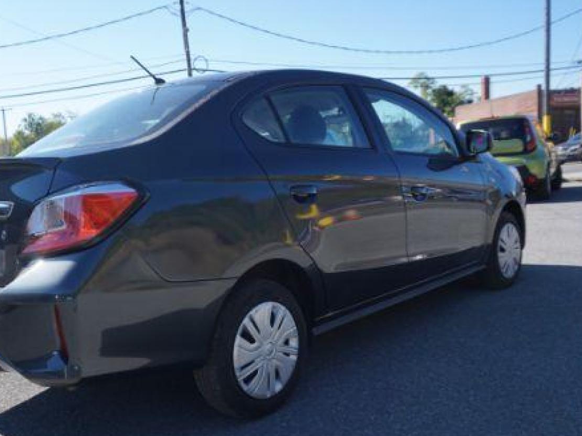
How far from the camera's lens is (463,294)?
17.5ft

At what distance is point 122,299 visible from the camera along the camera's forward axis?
8.02 ft

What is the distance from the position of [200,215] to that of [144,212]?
0.88ft

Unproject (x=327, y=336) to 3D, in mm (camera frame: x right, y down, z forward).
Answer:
(249, 814, 4384)

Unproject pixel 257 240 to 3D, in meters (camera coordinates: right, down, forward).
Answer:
(-0.15, 0.10, 2.91)

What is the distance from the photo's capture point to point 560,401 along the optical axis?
10.3 feet

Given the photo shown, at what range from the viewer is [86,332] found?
2.38 m

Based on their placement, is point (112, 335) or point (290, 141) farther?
point (290, 141)

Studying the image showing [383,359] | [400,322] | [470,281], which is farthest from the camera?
[470,281]

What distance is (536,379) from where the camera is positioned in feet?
11.2

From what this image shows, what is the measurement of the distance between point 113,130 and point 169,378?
4.74 ft

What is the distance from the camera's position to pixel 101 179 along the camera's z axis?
2.50 meters

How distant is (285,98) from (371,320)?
1.94m

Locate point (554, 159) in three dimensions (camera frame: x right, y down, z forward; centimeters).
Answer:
(587, -131, 1465)

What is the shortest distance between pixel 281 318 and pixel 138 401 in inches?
37.1

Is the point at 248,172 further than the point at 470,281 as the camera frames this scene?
No

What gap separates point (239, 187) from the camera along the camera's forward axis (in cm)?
289

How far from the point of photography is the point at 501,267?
211 inches

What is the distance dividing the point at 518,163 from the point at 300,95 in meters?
9.60

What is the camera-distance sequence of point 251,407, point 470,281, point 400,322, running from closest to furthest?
point 251,407 < point 400,322 < point 470,281

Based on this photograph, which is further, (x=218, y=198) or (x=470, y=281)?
(x=470, y=281)

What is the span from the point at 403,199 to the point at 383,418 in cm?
147

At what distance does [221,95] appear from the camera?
123 inches
